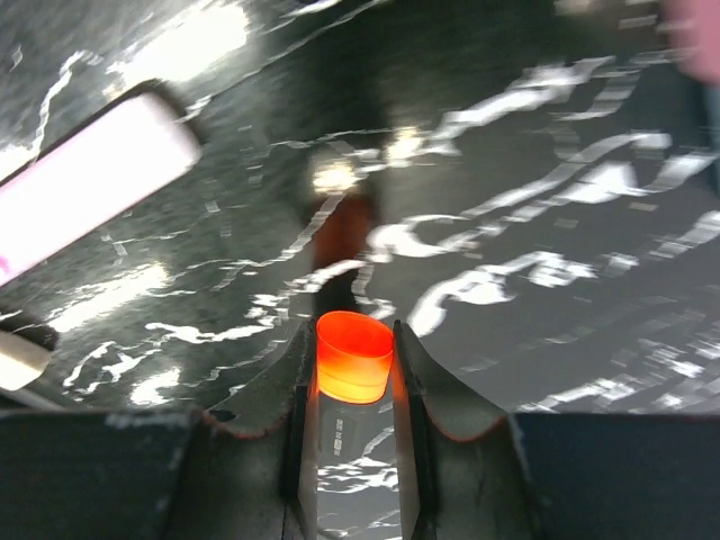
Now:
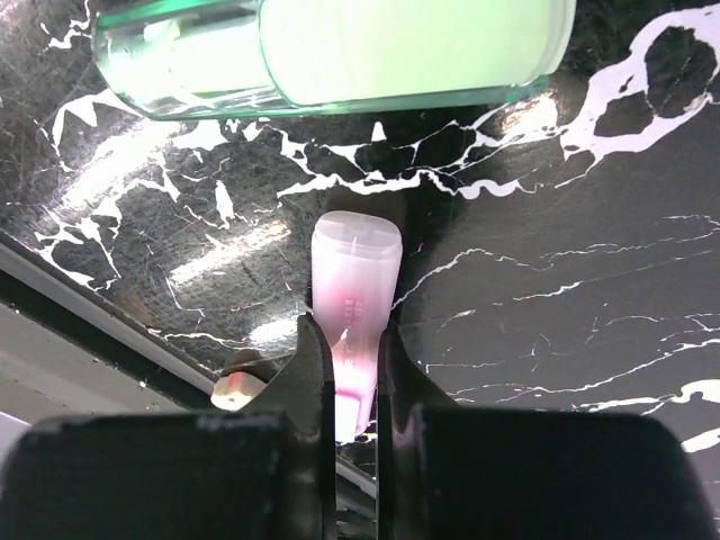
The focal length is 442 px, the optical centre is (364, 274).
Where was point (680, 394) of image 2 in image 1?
[376, 250]
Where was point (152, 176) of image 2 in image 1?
out of view
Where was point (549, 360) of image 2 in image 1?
[235, 218]
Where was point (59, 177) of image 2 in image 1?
out of view
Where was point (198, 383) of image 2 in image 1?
out of view
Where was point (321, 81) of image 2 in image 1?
out of view
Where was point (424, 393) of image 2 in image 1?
on the gripper
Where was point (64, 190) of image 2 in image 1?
out of view
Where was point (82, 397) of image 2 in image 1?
out of view
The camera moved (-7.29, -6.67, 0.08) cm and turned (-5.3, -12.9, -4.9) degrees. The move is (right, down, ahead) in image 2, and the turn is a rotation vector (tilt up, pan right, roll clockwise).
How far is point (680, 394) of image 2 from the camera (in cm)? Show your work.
Same point in image 1: (376, 250)
Lens distortion: small
Without the rotation = (376, 250) rotated by (5.3, 12.9, 4.9) degrees = (482, 213)
Disparity in x = 482 − 680 = -198 px
Pixels from centre = 482 − 364 = 118 px
Depth = (focal length × move right − pixels from centre × move ahead) ÷ disparity = (442 × (-7.29) − 118 × 0.08) ÷ (-198) = (-3222.18 − 9.44) ÷ (-198) = -3231.62 ÷ (-198) = 16.3 cm
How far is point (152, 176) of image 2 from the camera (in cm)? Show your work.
Same point in image 1: out of view, so can't triangulate
Depth by eye ≈ 11.6 cm
